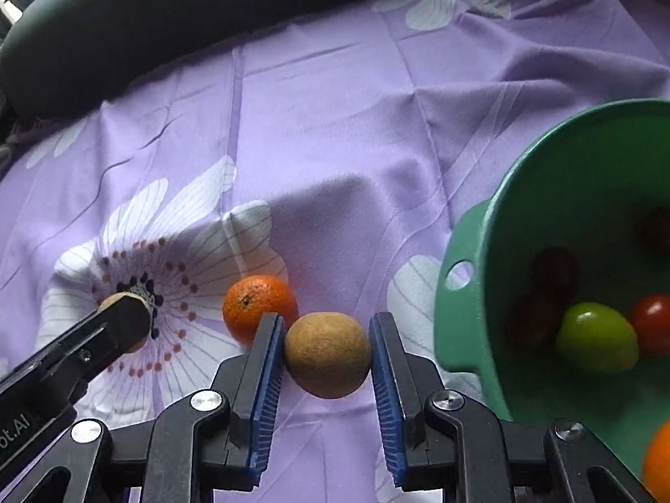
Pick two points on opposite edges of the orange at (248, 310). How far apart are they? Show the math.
True span ≈ 4.1 cm
Edges: (225, 322), (291, 290)
Span in pixels = √((291 − 225)² + (322 − 290)²) = 73 px
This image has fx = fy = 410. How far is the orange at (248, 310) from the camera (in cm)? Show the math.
Depth = focal length × true span / span in pixels = 410 × 4.1 / 73 = 23.0 cm
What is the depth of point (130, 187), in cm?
35.2
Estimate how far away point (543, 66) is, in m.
0.28
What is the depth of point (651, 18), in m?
0.30
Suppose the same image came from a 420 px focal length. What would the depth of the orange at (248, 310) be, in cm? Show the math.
Depth = focal length × true span / span in pixels = 420 × 4.1 / 73 = 23.6 cm
